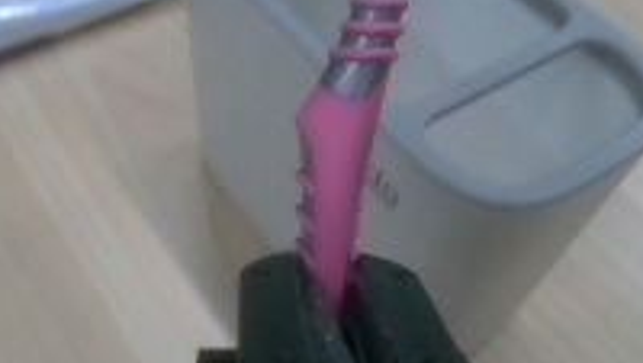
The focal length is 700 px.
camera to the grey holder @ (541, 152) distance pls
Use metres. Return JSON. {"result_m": 0.22}
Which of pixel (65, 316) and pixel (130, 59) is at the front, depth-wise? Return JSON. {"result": "pixel (65, 316)"}
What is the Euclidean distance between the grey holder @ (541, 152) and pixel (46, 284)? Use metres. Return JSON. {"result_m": 0.18}
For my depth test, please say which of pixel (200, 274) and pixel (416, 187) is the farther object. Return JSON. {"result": "pixel (200, 274)"}
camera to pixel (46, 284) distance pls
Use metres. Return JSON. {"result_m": 0.26}
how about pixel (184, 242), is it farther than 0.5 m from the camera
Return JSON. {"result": false}
